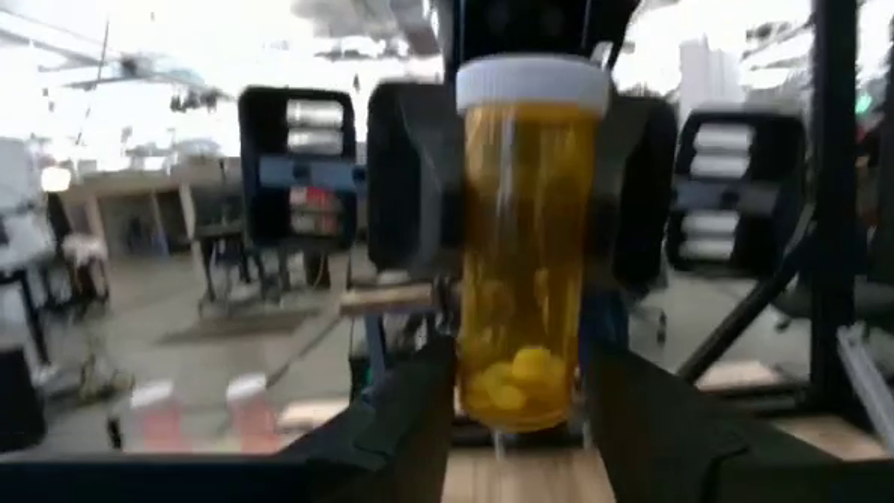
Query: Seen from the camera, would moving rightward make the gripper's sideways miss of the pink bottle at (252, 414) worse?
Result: Yes.
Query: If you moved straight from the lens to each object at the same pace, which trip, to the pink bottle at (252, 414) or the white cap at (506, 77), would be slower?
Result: The pink bottle.
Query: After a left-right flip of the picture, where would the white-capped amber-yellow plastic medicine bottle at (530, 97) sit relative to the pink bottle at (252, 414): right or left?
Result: Left.
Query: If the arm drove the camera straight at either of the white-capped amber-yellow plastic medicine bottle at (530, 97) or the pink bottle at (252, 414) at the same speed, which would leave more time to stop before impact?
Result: The pink bottle.
